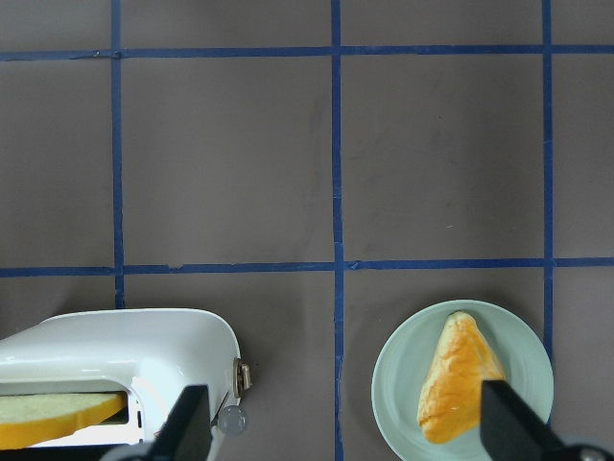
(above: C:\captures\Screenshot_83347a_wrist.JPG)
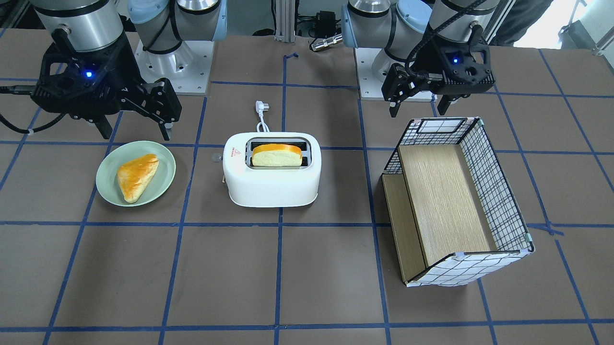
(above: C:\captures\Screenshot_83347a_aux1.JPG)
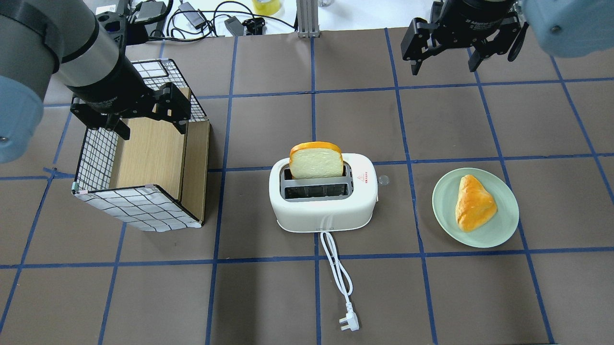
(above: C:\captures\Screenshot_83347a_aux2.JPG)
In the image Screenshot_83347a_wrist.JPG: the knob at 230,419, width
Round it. 1 inch
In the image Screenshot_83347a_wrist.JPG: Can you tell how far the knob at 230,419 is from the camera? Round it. 14 inches
